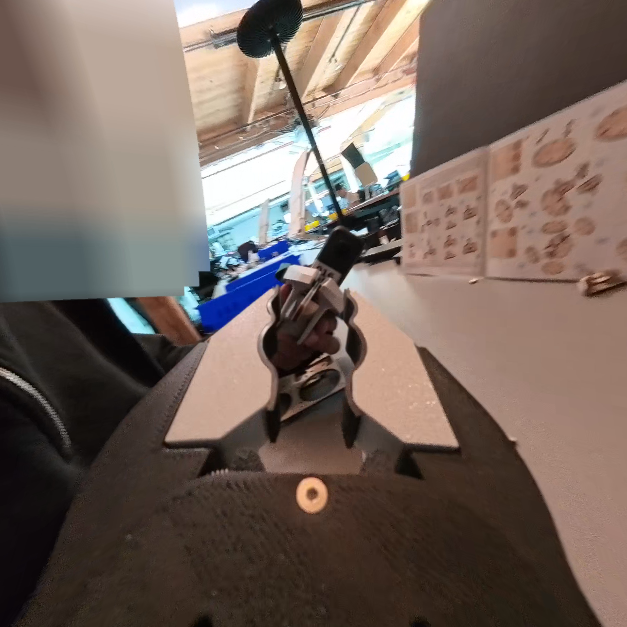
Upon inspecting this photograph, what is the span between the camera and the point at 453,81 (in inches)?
15.86

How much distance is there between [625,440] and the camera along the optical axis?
141 mm

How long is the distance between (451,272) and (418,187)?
16.1cm

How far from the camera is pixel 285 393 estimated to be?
0.322 m

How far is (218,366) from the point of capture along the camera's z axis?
8.3cm

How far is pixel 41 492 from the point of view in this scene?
0.155 meters

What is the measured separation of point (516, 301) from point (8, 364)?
45.2 centimetres

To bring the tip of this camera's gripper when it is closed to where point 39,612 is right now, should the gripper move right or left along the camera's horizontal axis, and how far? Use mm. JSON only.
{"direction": "left", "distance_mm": 42}

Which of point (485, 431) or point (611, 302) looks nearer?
point (485, 431)

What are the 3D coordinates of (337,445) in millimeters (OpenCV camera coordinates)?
(20, 111, 221)

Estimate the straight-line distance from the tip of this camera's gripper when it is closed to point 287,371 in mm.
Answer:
227

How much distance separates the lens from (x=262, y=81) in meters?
4.596

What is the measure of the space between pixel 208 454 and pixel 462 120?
526mm

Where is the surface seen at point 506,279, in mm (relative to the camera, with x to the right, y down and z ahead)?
(252, -45, 343)

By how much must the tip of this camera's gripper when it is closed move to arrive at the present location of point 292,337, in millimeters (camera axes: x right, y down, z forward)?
(-22, 40, 120)

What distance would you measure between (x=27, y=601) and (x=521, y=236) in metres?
0.496

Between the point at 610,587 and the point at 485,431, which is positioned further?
the point at 610,587

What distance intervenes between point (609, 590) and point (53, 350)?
376mm

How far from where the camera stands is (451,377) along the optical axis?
0.263ft

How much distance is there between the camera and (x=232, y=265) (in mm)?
2877

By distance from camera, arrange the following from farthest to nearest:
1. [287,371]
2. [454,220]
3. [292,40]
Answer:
[292,40] > [454,220] > [287,371]

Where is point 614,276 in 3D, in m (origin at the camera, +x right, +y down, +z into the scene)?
(0.280, -0.034, 0.245)

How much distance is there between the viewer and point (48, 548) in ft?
0.486

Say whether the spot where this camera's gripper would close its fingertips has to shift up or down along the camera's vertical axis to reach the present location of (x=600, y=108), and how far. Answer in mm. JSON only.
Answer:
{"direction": "up", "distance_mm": 170}

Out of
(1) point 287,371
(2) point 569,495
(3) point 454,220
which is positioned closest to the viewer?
(2) point 569,495

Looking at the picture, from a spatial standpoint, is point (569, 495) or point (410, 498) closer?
point (410, 498)

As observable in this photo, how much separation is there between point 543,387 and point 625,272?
0.160m
